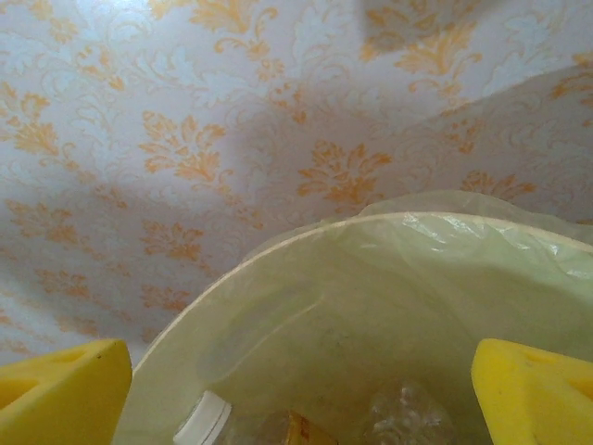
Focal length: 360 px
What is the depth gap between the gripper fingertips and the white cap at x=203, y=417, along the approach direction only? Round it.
Still 0.06 m.
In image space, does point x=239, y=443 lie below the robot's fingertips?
Yes.
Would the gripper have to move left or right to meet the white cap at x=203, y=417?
The white cap at x=203, y=417? left.
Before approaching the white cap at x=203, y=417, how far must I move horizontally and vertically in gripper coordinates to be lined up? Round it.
It's 0.05 m to the left and 0.10 m down in the gripper's frame.
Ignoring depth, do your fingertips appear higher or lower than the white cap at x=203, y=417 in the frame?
In the frame, the fingertips appear higher than the white cap at x=203, y=417.
